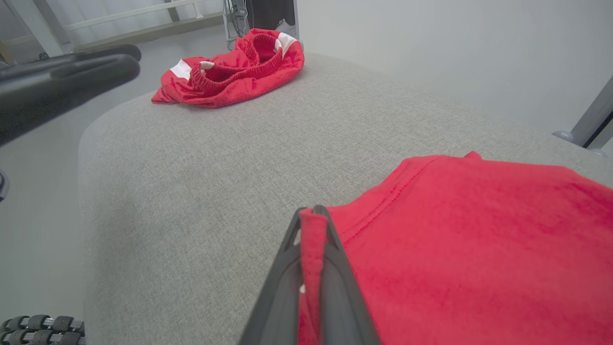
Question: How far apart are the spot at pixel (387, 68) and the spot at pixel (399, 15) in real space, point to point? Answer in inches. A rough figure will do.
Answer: 6 inches

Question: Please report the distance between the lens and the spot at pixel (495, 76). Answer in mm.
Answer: 519 millimetres

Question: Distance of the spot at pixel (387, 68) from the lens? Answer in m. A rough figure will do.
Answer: 0.74 metres

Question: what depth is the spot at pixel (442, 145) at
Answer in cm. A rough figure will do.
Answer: 23 centimetres

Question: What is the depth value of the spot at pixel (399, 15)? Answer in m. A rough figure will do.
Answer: 0.63 metres

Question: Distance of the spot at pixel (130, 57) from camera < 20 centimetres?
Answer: yes

